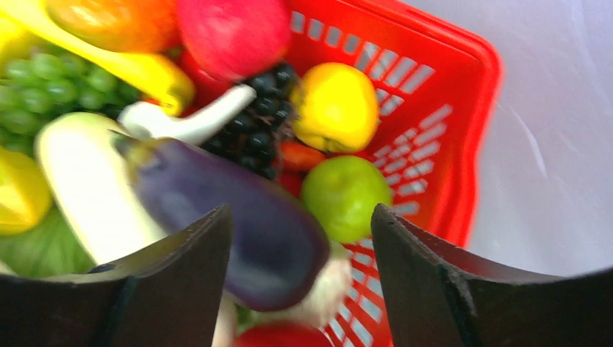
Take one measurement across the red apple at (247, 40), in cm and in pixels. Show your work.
Actual size ~ 7.0 cm
Opposite edges: (182, 40), (290, 40)
Size in the image = 290 - 182 = 108 px
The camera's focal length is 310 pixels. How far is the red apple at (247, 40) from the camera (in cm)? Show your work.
Distance from the camera = focal length * actual size / size in the image = 310 * 7.0 / 108 = 20.1 cm
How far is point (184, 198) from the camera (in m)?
0.17
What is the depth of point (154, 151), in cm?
17.9
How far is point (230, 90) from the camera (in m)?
0.23
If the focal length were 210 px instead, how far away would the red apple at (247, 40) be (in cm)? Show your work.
Distance from the camera = focal length * actual size / size in the image = 210 * 7.0 / 108 = 13.6 cm
